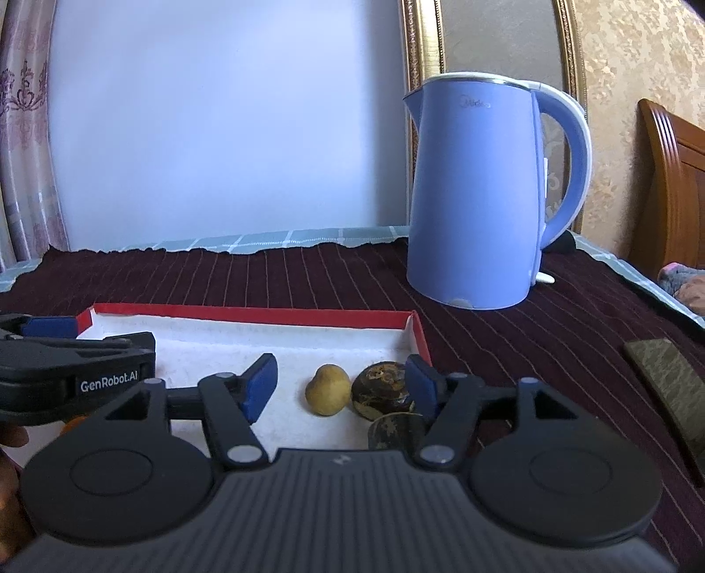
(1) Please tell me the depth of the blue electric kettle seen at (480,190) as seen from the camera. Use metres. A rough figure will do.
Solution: 0.28m
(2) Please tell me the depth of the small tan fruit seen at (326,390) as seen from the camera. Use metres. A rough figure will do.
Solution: 0.19m
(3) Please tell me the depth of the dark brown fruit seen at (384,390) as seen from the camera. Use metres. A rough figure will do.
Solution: 0.19m
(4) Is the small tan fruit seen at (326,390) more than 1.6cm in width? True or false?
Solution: True
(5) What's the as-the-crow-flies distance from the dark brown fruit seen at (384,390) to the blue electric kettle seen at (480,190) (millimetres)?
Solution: 207mm
